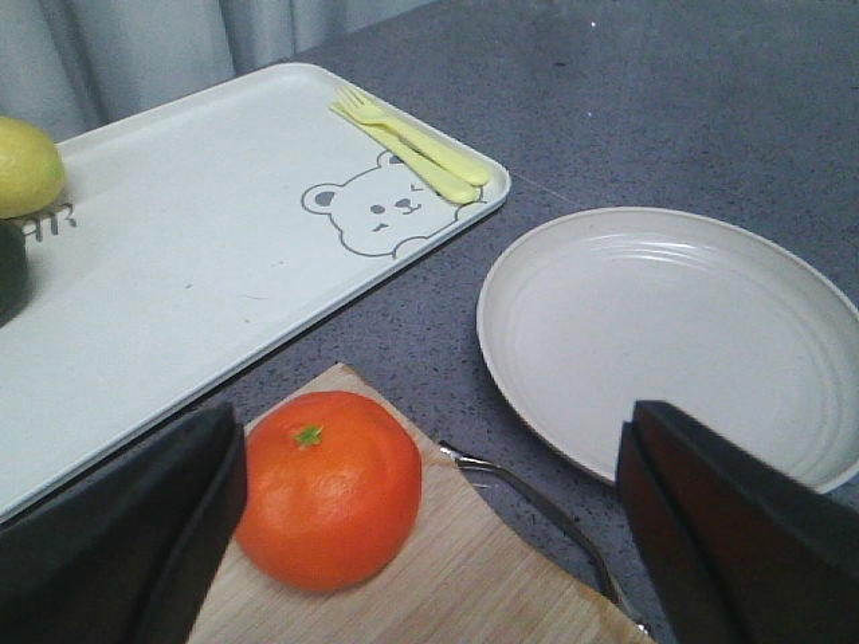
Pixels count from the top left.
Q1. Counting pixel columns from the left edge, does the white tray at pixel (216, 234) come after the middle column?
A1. no

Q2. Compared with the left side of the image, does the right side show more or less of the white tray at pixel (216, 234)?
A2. less

